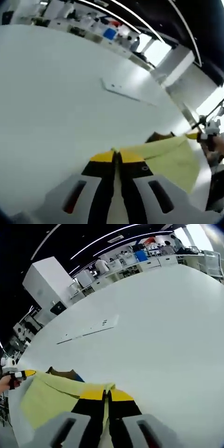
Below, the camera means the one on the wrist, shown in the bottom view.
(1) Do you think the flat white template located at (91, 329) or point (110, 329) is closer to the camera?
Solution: Point (110, 329)
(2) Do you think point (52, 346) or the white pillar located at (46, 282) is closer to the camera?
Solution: Point (52, 346)
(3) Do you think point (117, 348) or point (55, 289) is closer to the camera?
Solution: Point (117, 348)
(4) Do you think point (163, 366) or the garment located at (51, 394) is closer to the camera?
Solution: Point (163, 366)
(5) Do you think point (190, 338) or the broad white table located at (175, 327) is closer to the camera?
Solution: Point (190, 338)
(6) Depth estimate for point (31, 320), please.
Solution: 4139 mm
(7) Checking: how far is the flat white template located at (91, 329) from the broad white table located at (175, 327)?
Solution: 240 mm
